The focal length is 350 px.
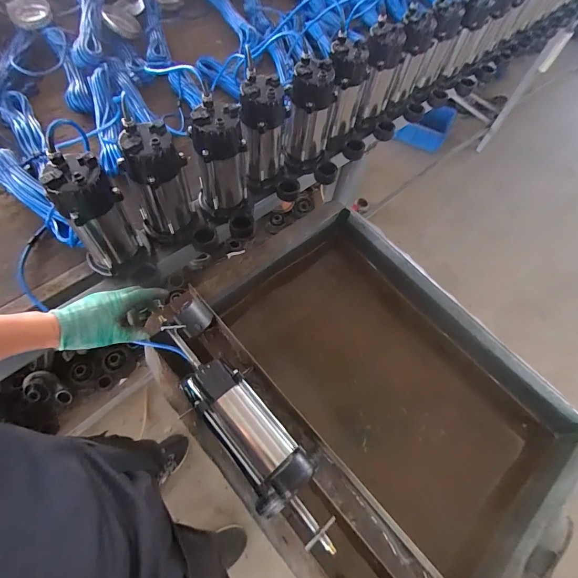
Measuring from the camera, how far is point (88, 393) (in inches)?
51.94

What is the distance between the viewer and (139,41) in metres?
0.984

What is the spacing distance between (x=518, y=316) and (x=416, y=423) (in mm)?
1310

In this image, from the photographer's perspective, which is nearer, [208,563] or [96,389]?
[208,563]

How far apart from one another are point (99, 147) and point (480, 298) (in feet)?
5.574

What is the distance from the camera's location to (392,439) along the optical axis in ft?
2.560

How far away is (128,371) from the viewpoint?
135.4 cm

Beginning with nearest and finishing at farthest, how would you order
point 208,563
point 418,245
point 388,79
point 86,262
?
point 208,563 < point 86,262 < point 388,79 < point 418,245

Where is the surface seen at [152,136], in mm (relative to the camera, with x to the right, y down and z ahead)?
(-224, -250, 569)

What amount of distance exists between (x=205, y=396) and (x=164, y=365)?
0.428 ft

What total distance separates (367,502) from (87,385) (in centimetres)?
117.1

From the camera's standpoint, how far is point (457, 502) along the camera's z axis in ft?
2.336

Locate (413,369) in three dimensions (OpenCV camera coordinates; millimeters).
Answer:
(286, 184, 798)

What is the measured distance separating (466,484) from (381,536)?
28.8 cm

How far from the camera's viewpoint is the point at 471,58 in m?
1.060

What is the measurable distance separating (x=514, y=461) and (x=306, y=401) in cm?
45.2

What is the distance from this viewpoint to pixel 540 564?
559mm

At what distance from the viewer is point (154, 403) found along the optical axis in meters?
1.299

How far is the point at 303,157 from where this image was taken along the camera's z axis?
85.0cm

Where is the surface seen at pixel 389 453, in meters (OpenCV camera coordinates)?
(0.222, 0.363, 0.769)

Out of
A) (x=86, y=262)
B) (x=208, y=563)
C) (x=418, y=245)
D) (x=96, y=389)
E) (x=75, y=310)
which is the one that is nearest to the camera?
(x=75, y=310)

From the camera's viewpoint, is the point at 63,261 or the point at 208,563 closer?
the point at 208,563

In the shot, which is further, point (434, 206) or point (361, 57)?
point (434, 206)
